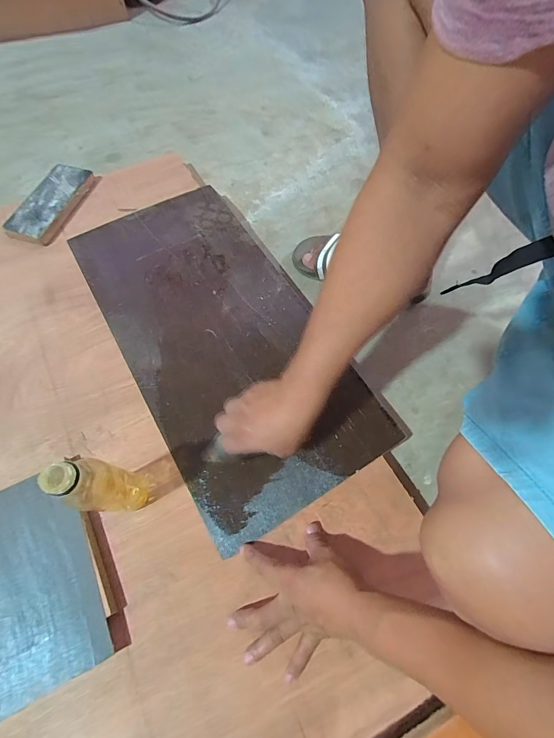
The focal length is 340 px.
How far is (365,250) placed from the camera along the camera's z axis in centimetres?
30.0

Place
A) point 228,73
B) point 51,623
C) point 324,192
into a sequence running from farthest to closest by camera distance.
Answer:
point 228,73, point 324,192, point 51,623

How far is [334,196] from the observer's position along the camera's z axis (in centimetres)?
77.6

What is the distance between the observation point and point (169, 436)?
50.0 cm

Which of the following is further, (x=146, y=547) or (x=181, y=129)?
(x=181, y=129)

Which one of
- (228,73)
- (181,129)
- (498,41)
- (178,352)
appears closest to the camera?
(498,41)

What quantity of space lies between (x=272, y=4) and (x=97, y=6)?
589 mm

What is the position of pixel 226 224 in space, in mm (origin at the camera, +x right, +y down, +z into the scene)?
(-101, -290, 676)

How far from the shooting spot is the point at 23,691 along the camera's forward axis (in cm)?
36.1

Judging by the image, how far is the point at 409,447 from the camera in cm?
53.6

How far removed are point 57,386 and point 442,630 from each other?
0.58 metres

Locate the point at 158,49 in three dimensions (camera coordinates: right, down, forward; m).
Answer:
(-0.378, -1.017, 1.075)

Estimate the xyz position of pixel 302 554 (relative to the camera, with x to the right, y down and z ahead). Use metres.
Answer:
(0.033, 0.238, 0.432)

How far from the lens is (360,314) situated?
32.4cm

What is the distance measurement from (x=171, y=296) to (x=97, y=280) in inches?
6.04

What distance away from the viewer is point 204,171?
81.3cm

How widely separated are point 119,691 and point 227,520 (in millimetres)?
207

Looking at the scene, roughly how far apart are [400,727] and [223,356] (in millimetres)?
499

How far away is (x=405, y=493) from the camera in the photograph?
46.4 centimetres

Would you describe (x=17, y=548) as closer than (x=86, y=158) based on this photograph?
Yes

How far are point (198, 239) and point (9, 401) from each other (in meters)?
0.42

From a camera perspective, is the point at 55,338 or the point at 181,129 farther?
the point at 181,129

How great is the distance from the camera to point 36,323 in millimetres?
580
